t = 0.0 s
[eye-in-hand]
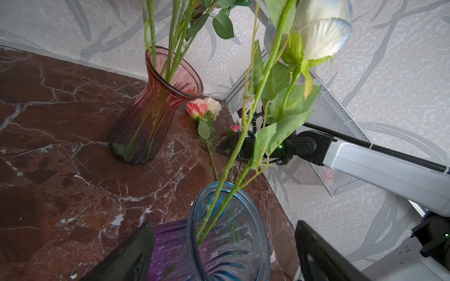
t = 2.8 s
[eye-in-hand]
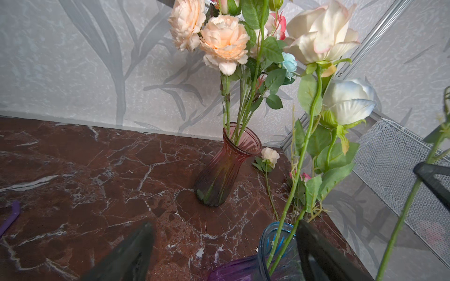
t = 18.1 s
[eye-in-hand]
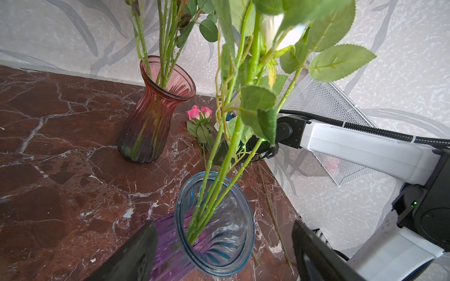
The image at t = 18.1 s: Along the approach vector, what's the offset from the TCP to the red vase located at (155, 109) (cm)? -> 22.7 centimetres
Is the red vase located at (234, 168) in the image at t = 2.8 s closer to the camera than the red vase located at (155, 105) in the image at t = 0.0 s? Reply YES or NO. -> NO
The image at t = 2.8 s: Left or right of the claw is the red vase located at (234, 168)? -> Right
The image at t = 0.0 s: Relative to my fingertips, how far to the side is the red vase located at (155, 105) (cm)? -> 11.5 centimetres left
